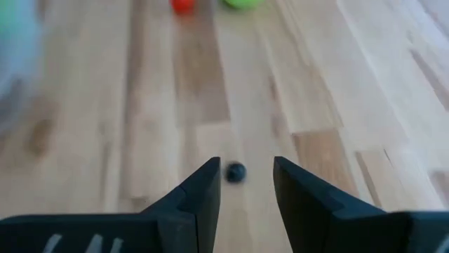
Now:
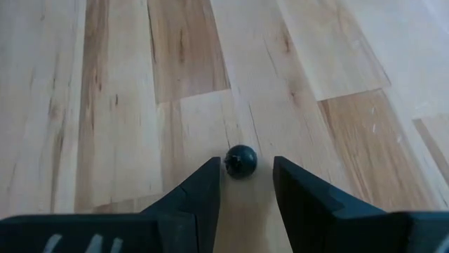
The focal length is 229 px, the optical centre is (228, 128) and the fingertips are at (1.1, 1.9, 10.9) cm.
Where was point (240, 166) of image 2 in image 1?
[235, 176]
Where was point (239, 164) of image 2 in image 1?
[234, 175]
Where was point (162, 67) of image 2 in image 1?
[182, 100]
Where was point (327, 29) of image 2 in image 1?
[302, 81]
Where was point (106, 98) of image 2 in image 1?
[141, 120]
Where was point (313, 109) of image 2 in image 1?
[288, 140]
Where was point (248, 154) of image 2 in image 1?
[241, 169]
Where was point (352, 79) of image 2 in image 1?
[316, 119]
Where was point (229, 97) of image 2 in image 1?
[229, 126]
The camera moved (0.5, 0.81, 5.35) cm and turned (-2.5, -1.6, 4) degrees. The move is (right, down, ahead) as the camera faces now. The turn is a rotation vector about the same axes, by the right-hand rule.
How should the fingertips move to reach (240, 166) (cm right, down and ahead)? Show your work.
Same point in image 1: (235, 176)
Lens distortion: small
Without the rotation = (235, 176) rotated by (2.5, 1.6, -4) degrees = (244, 165)
Disparity in x = 244 - 240 = 4 px, too small to triangulate
Estimated depth ≈ 10.6 cm
Right of the camera = (x - centre x) * depth / focal length = (240 - 228) * 10.6 / 229 = 0.6 cm
Down from the camera = (y - centre y) * depth / focal length = (166 - 128) * 10.6 / 229 = 1.8 cm
From the fingertips = (right, down, depth) - fingertips = (0.6, 1.8, 10.6) - (1.1, 1.9, 10.9) = (-0.5, -0.1, -0.3) cm
Between the fingers? yes
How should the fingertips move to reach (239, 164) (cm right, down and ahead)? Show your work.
Same point in image 1: (234, 175)
Lens distortion: small
Without the rotation = (234, 175) rotated by (2.5, 1.6, -4) degrees = (243, 164)
Disparity in x = 243 - 239 = 4 px, too small to triangulate
Estimated depth ≈ 10.6 cm
Right of the camera = (x - centre x) * depth / focal length = (239 - 228) * 10.6 / 229 = 0.5 cm
Down from the camera = (y - centre y) * depth / focal length = (164 - 128) * 10.6 / 229 = 1.7 cm
From the fingertips = (right, down, depth) - fingertips = (0.5, 1.7, 10.6) - (1.1, 1.9, 10.9) = (-0.6, -0.2, -0.3) cm
Between the fingers? yes
